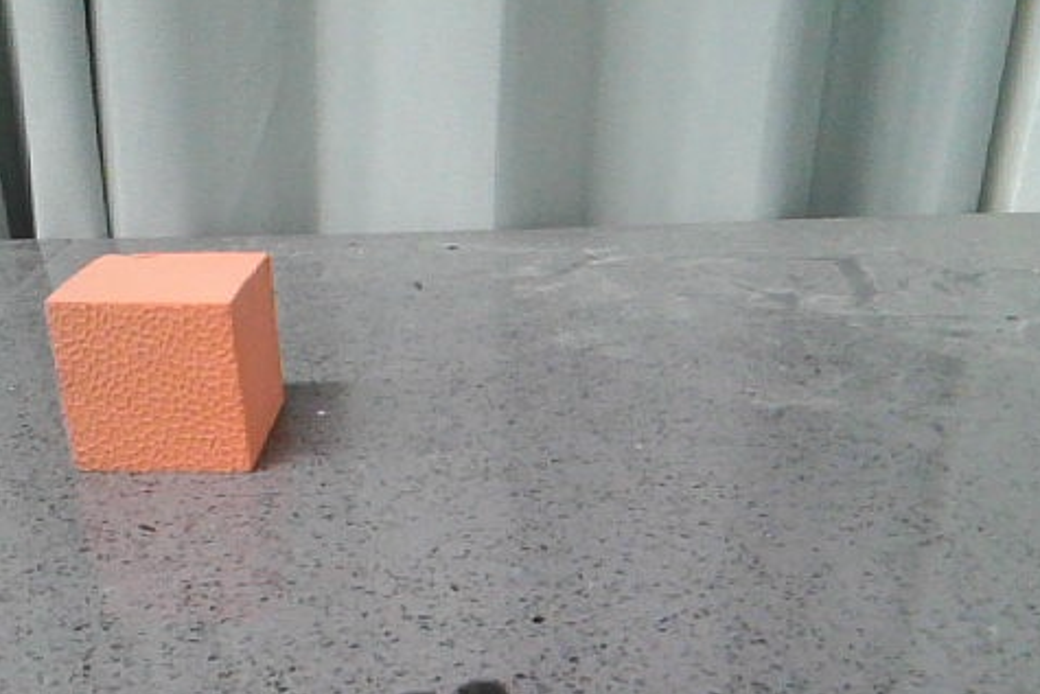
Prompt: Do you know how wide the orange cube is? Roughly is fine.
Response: 80 mm

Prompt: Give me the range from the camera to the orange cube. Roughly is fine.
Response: 345 mm

